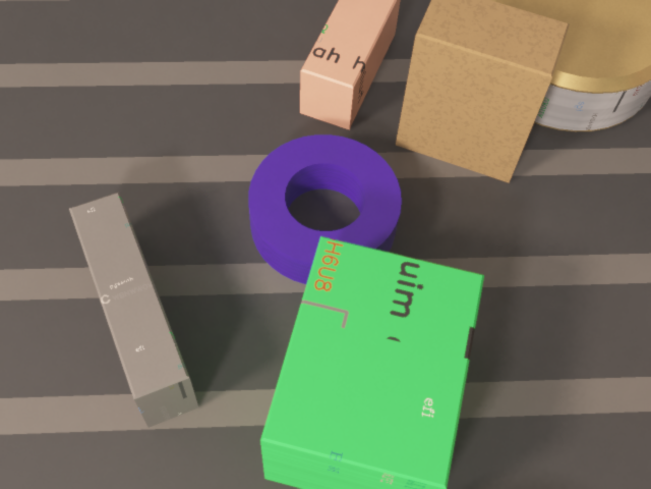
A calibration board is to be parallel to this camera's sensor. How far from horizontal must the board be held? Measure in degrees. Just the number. 29
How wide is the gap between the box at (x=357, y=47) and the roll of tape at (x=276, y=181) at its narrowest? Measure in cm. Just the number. 1.8
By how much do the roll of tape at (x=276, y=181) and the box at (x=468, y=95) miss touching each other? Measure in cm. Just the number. 2.0
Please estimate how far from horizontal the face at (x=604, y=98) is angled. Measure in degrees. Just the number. 90
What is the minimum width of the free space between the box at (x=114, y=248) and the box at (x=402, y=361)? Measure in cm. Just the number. 3.1
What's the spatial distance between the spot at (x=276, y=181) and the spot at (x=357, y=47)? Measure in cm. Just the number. 7.1
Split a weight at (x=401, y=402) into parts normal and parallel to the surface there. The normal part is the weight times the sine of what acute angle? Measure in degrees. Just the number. 90
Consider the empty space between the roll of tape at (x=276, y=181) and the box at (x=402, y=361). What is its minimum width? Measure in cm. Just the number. 0.5
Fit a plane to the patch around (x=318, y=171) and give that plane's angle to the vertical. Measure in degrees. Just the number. 0
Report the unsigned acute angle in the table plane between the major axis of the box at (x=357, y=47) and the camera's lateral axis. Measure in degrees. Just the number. 68
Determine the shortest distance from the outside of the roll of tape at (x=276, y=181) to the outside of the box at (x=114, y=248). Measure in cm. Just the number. 4.4
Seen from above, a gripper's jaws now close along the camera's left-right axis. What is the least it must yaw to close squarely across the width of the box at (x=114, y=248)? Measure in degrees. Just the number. 27
